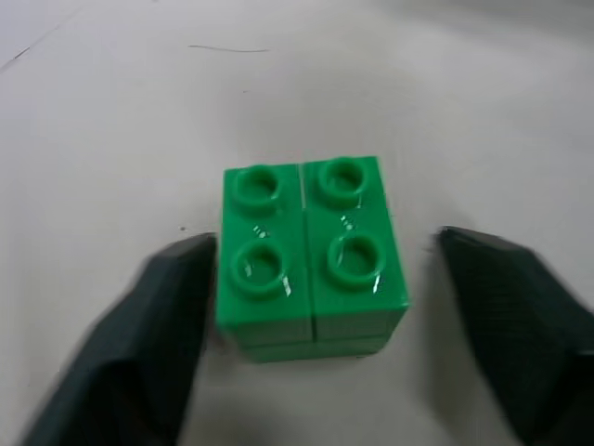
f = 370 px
Prompt: Which is the closer of the two, the green cube seen at (310, 257) or point (337, 124)?
Response: the green cube seen at (310, 257)

Prompt: Let me check the distance from the green cube seen at (310, 257) to point (464, 250).
Response: 39 mm

Prompt: depth from camera for point (298, 93)
Response: 133 mm

Prompt: Judging from the image, how far is point (221, 368) from point (450, 288)?
Response: 60 mm

